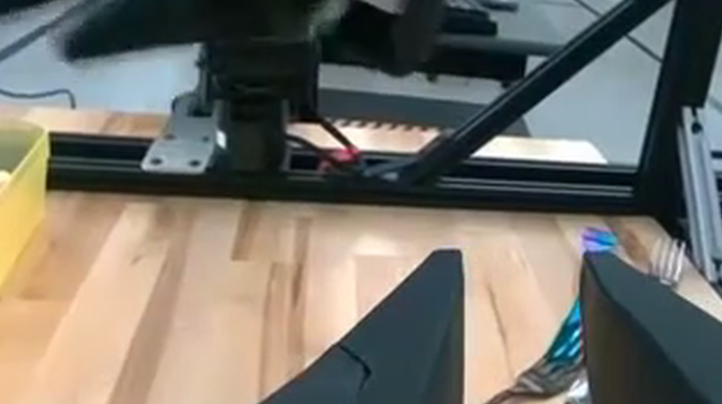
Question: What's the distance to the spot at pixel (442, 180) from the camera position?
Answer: 25.6 inches

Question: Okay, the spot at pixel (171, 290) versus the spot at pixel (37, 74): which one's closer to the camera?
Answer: the spot at pixel (171, 290)

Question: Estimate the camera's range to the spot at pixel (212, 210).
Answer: 24.0 inches

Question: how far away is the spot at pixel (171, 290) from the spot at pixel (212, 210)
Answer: 4.6 inches

